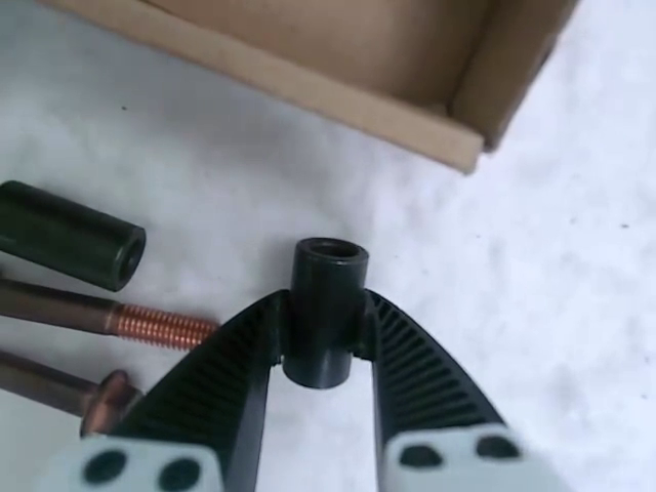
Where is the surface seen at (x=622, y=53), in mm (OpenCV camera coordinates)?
(66, -45, 108)

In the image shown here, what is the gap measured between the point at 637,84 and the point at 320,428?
124 mm

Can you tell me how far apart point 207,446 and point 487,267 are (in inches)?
3.24

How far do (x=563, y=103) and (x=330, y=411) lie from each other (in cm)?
10.4

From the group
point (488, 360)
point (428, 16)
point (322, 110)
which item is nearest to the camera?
point (322, 110)

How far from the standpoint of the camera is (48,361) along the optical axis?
0.136m

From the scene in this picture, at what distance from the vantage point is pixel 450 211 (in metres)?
0.120

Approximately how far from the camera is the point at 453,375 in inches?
3.68

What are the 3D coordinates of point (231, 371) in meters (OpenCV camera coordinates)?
(-0.022, 0.025, 0.094)

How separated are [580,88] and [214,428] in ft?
0.358

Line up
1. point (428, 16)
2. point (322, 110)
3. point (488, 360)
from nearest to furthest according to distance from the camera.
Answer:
point (322, 110), point (428, 16), point (488, 360)

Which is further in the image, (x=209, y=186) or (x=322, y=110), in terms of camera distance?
(x=209, y=186)

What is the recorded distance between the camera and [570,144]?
114mm

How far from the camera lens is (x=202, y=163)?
0.388 ft

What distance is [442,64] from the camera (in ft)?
0.352

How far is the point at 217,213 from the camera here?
122 mm

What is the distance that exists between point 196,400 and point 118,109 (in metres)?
0.074

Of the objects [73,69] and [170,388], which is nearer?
[170,388]

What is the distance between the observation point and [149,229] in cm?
12.4

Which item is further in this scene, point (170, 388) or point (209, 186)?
point (209, 186)

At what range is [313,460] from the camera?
14.3 centimetres

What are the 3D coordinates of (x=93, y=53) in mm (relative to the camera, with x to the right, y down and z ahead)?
(-59, -46, 112)

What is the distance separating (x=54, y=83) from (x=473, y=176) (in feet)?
0.349
